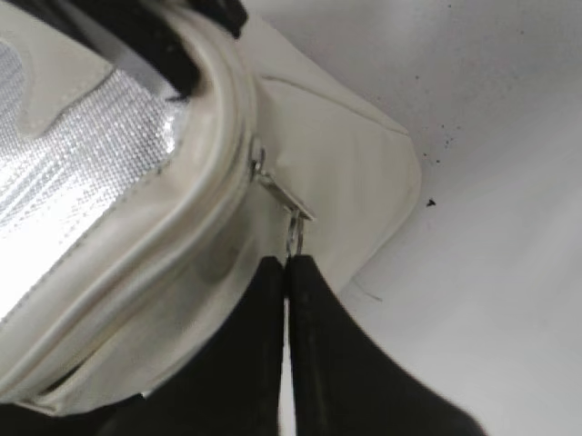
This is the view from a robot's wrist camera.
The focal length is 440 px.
Distance of the spot at pixel <152, 211> from the lens? Answer: Its depth is about 10.7 centimeters.
The spot at pixel <432, 37> closer than 40 centimeters to the lens? Write 1 for yes and 0 for no. Answer: 1
Answer this for the image: the spot at pixel <565, 257> closer to the camera than the spot at pixel <146, 246>? Write 1 for yes and 0 for no. Answer: 0
Estimate depth: the spot at pixel <337, 69>. Answer: Maybe 23.3 centimeters.
How far does the spot at pixel <453, 252> lie from the point of view of this shot? Answer: Estimated at 18.7 centimeters.
What's the camera depth reading for the spot at pixel <438, 195>? Answer: I'd say 19.5 centimeters.
